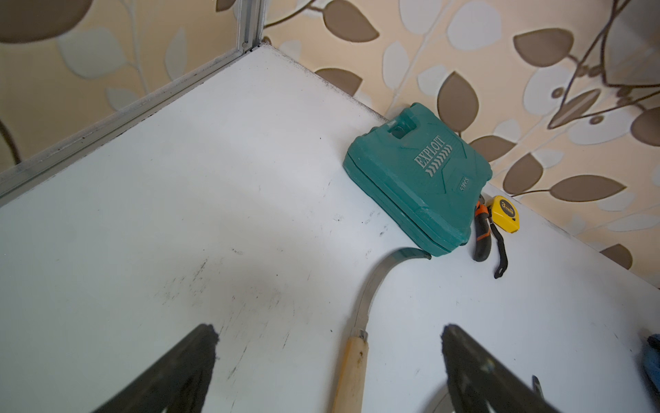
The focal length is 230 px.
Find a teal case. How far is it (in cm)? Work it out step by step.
Position in the image: (425, 175)
Endpoints: (377, 127), (471, 222)
Span in the image = √((471 − 377)² + (222 − 127)²) = 134 px
Actual span ≈ 17.8 cm
Distance from the camera = focal length × actual span ÷ span in the image = 230 × 17.8 ÷ 134 = 30.6 cm
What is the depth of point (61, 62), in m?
0.224
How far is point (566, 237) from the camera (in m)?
0.517
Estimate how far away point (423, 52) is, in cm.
42.0
